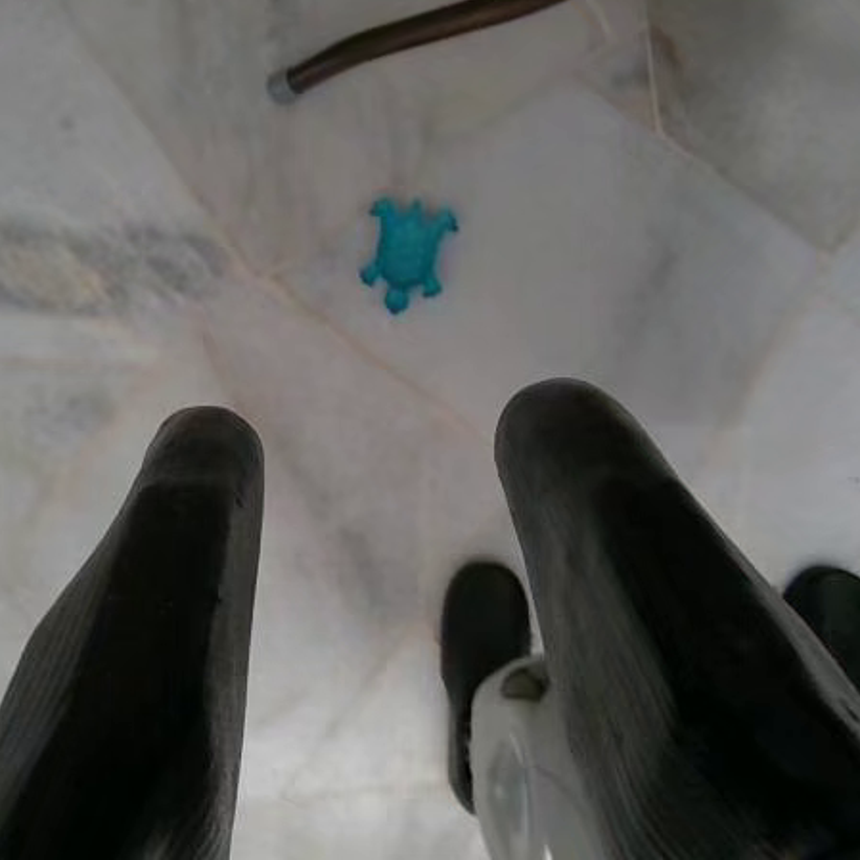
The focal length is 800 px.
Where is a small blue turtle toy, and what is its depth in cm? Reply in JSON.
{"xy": [412, 232], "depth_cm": 64.0}
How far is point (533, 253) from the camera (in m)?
0.643
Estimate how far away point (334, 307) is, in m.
0.651
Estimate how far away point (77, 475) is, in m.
0.665
